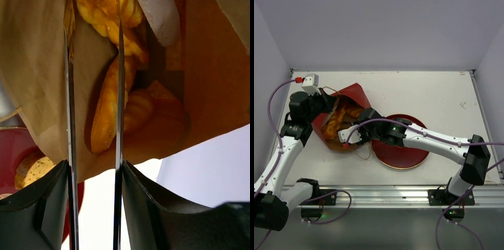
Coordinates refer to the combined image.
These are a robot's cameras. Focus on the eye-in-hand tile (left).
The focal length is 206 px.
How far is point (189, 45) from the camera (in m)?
0.273
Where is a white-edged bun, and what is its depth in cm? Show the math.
Pixel: (159, 18)
Edges: (150, 24), (178, 10)
Size in pixels = sqrt((178 - 150)^2 + (24 - 10)^2) = 31 px
Real size: about 4.0 cm
Depth = focal length * real size / size in pixels = 206 * 4.0 / 31 = 26.6 cm
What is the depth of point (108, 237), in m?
0.572
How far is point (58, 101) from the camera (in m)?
0.296
